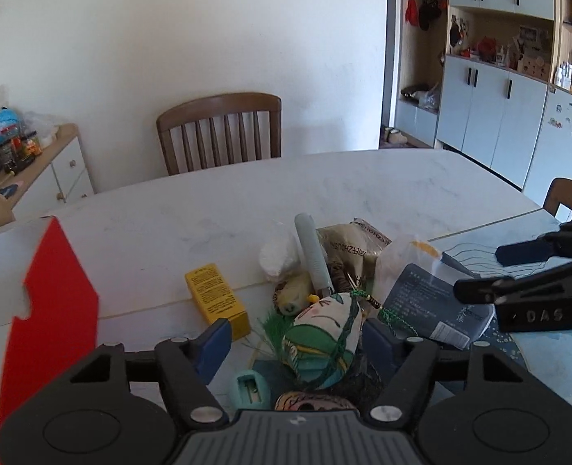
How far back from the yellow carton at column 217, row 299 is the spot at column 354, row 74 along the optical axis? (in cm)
92.6

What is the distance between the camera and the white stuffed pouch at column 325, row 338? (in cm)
16.6

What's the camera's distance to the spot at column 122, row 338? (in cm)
24.5

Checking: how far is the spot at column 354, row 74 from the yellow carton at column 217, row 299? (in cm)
123.2

